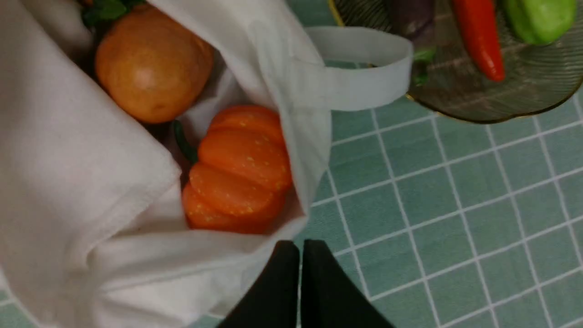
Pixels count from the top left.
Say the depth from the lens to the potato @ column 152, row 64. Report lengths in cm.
20.8
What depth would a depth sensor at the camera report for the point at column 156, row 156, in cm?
21.0
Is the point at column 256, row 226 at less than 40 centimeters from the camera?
Yes
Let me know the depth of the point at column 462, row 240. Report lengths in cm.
34.1
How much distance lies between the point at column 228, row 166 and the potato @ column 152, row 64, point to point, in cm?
6.4
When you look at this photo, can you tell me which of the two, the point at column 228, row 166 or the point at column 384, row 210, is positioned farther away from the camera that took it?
point at column 384, row 210
